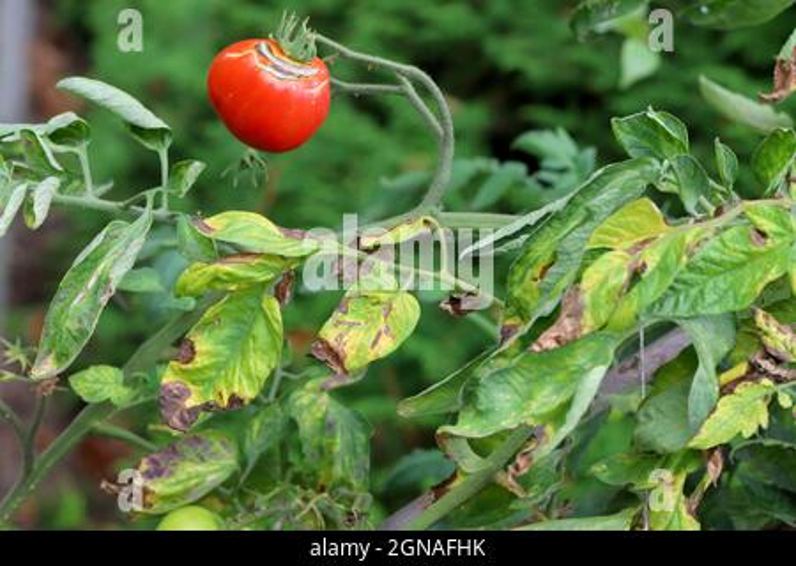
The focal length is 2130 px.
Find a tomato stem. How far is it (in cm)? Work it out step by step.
Pixel: (420, 105)
Edges: (321, 34), (450, 179)
Size in the image = sqrt((450 - 321)^2 + (179 - 34)^2) = 194 px
Physical size ≈ 10.1 cm
Depth = focal length * physical size / size in the image = 2130 * 10.1 / 194 = 110.9 cm
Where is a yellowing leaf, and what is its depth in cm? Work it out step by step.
Pixel: (223, 358)
Edges: (167, 423), (275, 299)
Size in the image = sqrt((275 - 167)^2 + (423 - 299)^2) = 164 px
Physical size ≈ 7.9 cm
Depth = focal length * physical size / size in the image = 2130 * 7.9 / 164 = 102.6 cm
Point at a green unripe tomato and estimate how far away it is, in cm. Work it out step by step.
Pixel: (191, 520)
Edges: (161, 520), (221, 520)
Size in the image = 221 - 161 = 60 px
Physical size ≈ 3.2 cm
Depth = focal length * physical size / size in the image = 2130 * 3.2 / 60 = 113.6 cm
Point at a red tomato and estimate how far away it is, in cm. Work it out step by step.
Pixel: (267, 94)
Edges: (211, 66), (322, 122)
Size in the image = sqrt((322 - 211)^2 + (122 - 66)^2) = 124 px
Physical size ≈ 6.8 cm
Depth = focal length * physical size / size in the image = 2130 * 6.8 / 124 = 116.8 cm
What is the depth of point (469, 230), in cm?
109.2
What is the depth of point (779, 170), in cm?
101.7
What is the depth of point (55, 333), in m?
1.018
